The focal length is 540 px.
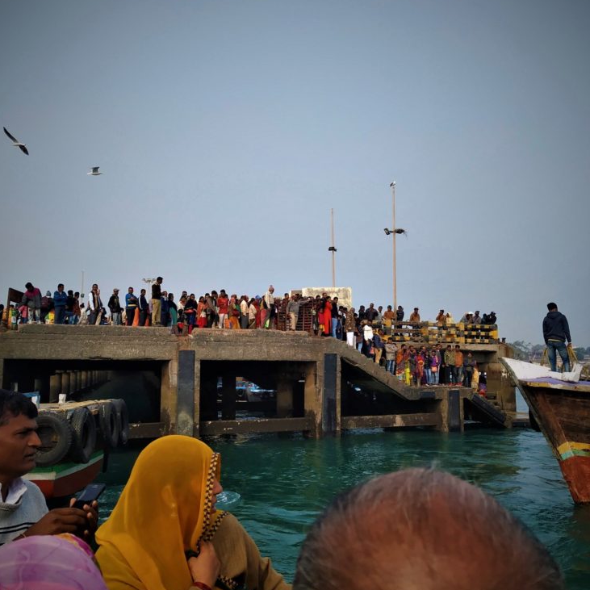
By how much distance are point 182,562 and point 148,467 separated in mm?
413

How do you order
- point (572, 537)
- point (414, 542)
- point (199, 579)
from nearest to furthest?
point (414, 542), point (199, 579), point (572, 537)

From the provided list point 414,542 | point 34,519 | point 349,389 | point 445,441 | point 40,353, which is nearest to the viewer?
point 414,542

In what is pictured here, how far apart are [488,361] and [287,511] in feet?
60.6

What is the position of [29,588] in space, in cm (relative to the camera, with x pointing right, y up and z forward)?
(-50, -56, 101)

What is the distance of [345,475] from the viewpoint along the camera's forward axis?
12909 mm

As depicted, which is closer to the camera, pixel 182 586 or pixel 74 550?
pixel 74 550

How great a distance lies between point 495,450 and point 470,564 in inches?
702

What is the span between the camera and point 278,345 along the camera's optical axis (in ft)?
55.6

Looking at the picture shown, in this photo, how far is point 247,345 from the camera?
16470mm

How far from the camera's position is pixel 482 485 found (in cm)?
1185

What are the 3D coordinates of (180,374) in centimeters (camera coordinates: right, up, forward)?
(-334, -234, 1562)

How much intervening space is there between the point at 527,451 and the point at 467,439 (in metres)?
2.33

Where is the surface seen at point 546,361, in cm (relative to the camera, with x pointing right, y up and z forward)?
(634, -170, 1352)

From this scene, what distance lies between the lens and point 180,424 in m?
15.3

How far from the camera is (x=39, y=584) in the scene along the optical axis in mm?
1016

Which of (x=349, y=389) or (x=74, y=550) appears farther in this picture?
(x=349, y=389)

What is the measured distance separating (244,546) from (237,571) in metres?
0.11

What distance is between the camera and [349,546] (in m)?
0.76

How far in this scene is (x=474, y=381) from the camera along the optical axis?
23.6 metres

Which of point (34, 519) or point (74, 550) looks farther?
point (34, 519)

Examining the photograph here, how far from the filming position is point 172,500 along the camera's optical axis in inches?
85.7

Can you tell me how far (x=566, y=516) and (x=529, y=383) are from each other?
8.07ft
